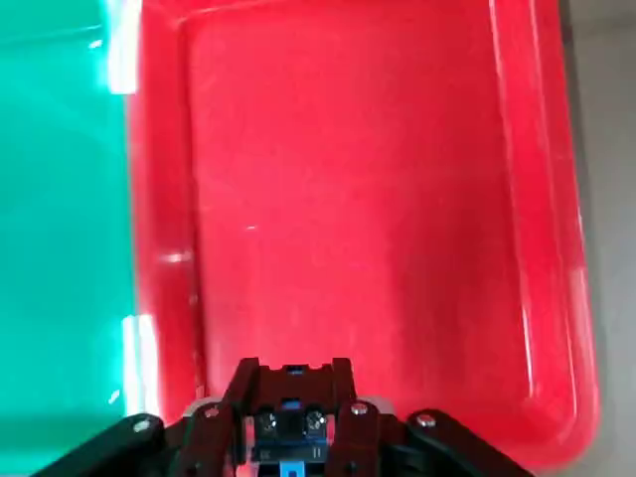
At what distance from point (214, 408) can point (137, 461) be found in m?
0.022

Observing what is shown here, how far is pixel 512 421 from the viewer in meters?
0.230

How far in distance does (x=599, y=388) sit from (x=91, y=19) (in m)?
0.413

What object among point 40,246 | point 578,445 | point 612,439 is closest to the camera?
point 578,445

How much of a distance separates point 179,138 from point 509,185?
0.219m

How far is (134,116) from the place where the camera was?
24.4 cm

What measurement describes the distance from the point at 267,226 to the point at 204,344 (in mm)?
91

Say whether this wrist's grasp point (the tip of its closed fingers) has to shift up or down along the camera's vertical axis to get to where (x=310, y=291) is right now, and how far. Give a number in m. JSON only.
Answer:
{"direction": "up", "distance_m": 0.021}

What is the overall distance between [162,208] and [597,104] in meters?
0.283

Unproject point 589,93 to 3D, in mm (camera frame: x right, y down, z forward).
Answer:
(170, -92, 239)

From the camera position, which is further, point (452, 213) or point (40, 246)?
point (40, 246)

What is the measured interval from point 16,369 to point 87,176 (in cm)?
14.9

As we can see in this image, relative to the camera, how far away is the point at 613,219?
0.771 ft

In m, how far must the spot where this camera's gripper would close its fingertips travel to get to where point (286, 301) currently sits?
0.100

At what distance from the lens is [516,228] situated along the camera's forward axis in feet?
0.773

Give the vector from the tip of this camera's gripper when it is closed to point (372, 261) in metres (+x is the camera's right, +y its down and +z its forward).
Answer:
(0.043, -0.041, 0.093)

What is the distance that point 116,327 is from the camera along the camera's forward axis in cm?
26.6

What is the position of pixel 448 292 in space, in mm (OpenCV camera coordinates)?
(81, 33, 241)

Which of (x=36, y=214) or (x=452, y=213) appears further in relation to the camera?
(x=36, y=214)

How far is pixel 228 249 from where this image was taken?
10.24 inches

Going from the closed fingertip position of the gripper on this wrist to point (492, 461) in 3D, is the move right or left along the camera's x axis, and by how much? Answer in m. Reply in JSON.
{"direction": "right", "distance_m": 0.047}

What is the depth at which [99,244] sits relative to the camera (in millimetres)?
270

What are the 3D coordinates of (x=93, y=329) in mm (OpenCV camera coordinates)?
(-159, 63, 269)

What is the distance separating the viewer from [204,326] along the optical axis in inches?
10.23

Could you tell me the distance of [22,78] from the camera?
285 mm

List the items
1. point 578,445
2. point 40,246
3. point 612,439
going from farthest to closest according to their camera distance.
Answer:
point 40,246 > point 612,439 > point 578,445
